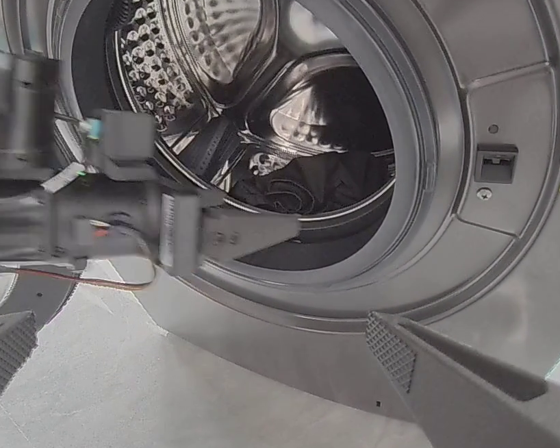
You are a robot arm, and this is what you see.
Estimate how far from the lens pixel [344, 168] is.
About 457 mm.

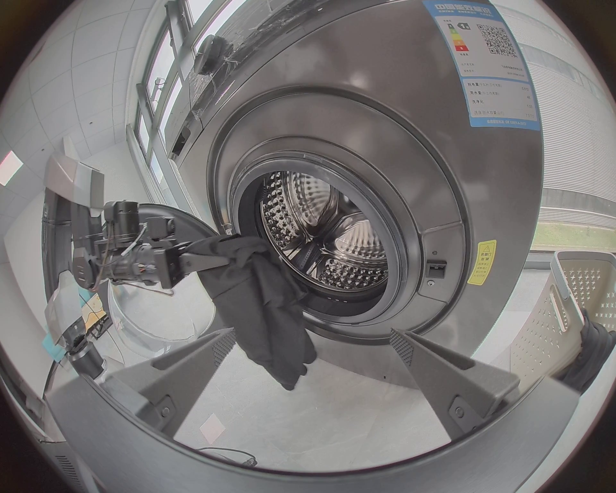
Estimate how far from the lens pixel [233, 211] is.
About 295 mm.

